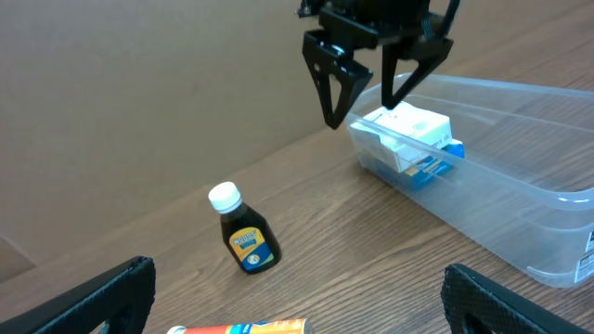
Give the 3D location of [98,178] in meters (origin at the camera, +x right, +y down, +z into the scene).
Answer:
(-0.366, 0.019, 0.548)

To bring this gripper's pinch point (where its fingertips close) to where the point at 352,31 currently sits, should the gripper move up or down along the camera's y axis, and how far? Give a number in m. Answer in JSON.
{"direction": "up", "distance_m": 0.136}

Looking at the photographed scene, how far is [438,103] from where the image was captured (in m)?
0.392

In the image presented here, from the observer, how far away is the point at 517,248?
9.16 inches

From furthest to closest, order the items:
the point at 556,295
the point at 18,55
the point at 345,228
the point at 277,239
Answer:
the point at 18,55, the point at 277,239, the point at 345,228, the point at 556,295

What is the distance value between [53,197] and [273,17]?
51.1 cm

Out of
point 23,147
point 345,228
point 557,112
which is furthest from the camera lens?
point 23,147

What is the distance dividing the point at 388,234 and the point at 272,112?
356 millimetres

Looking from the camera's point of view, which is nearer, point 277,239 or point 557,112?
point 557,112

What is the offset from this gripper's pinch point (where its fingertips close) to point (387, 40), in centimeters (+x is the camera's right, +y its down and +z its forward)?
(6.6, -12.8, 12.5)

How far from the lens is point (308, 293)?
0.987ft

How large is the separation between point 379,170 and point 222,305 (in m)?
0.256

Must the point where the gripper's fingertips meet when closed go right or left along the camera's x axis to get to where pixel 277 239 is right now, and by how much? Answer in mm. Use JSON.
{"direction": "left", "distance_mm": 27}

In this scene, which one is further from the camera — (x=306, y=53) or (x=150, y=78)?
(x=150, y=78)

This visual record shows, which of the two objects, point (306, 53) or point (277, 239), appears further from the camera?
point (277, 239)

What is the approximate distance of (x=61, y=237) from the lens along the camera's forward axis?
0.569 meters

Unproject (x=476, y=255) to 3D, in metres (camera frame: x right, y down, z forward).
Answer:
(0.160, 0.079, 0.269)

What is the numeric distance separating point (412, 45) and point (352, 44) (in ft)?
0.172

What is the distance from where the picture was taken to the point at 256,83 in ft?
1.857

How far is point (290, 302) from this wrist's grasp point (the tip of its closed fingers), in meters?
0.228

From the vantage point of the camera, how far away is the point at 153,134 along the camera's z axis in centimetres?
54.8

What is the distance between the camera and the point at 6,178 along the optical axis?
0.506 metres

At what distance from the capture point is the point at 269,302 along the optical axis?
12.17 inches

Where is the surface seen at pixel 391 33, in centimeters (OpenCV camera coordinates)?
(6.7, -9.7, 21.7)

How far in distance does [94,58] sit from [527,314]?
1.951 feet

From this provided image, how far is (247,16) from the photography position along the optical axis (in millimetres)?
518

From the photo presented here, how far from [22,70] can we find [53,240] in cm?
31.3
